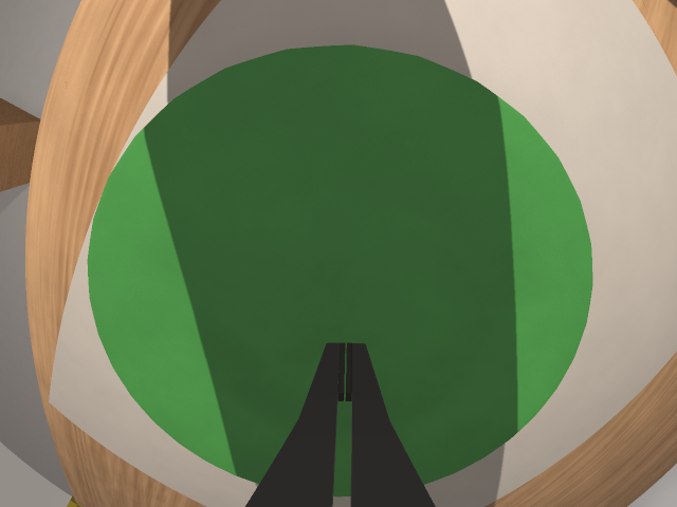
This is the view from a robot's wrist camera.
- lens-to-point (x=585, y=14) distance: 10 centimeters
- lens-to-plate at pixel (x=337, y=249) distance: 15 centimeters
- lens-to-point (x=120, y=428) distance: 21 centimeters
